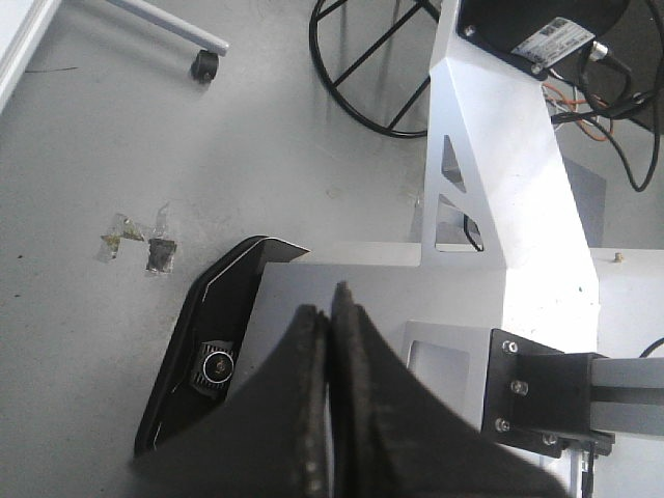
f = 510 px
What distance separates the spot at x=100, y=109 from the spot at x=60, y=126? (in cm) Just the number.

8.4

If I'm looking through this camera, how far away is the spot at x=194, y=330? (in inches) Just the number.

37.1

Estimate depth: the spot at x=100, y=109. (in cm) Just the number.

105.7

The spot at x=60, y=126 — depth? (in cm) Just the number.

101.3

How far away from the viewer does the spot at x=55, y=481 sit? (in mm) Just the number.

872

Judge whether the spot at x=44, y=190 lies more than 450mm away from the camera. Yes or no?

yes

